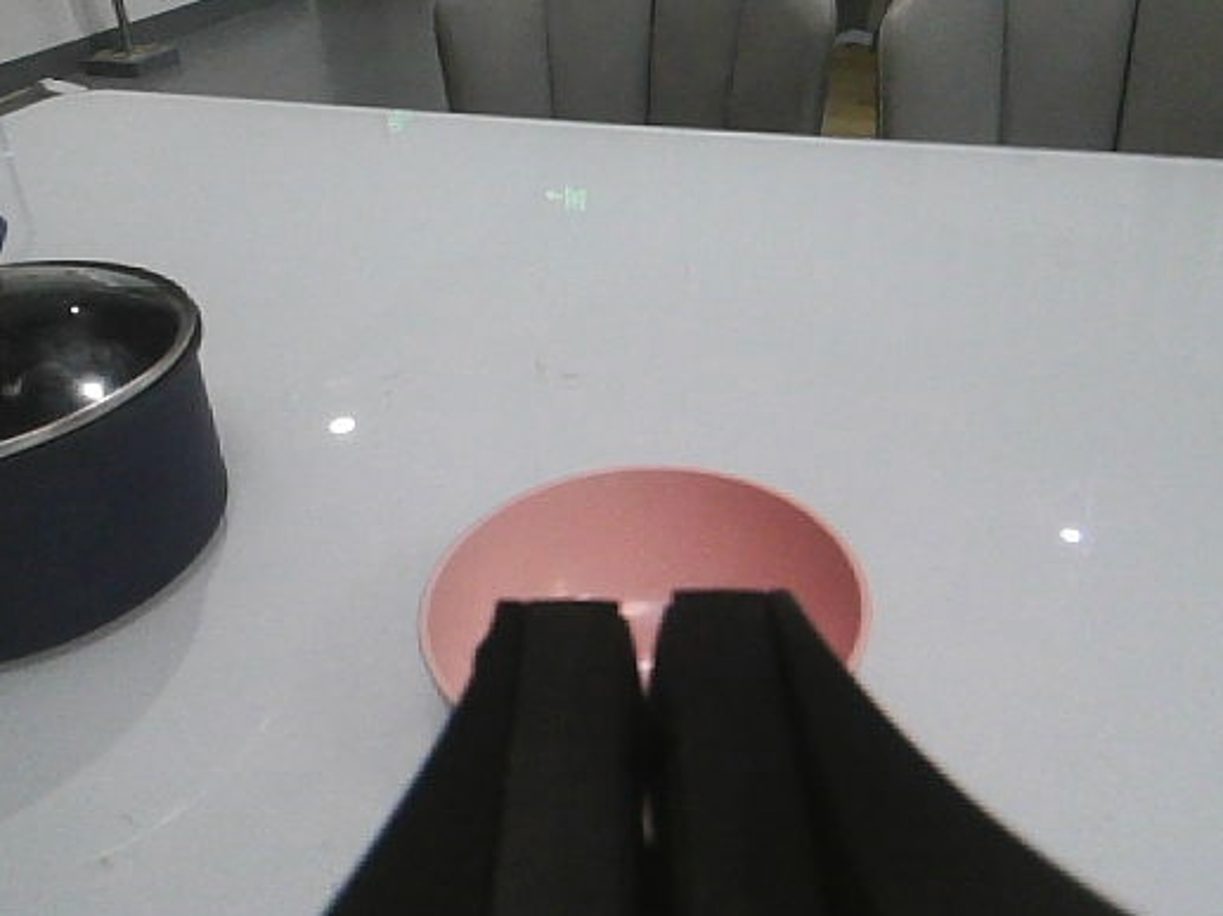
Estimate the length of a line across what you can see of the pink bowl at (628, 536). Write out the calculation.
Physical span ~ 13.1 cm
Opposite edges: (424, 594), (853, 556)
Apparent span = sqrt((853 - 424)**2 + (594 - 556)**2) = 431 px
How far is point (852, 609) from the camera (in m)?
0.337
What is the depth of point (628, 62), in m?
1.401
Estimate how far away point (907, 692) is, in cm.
38.7
